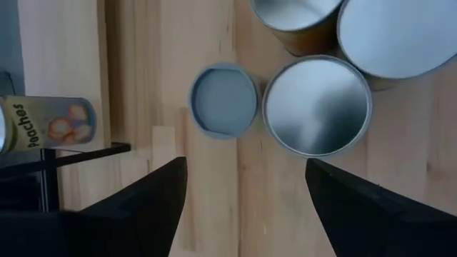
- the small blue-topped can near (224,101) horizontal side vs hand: Left.
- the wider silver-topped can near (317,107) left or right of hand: Right.
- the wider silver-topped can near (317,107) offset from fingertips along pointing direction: 0.06 m.
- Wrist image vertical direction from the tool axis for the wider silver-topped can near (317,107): Up.
